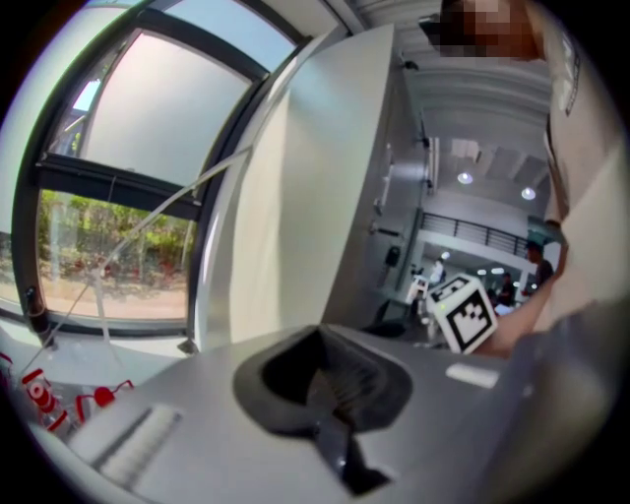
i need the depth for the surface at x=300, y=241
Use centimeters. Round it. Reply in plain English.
Maybe 19 cm.
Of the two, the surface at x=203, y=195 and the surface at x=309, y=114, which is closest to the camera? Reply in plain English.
The surface at x=309, y=114.
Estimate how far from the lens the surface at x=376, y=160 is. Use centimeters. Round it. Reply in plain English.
Around 16 cm.
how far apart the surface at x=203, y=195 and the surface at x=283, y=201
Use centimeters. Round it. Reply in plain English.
About 56 cm, straight-line.
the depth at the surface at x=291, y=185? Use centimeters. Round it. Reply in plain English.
Depth: 23 cm.
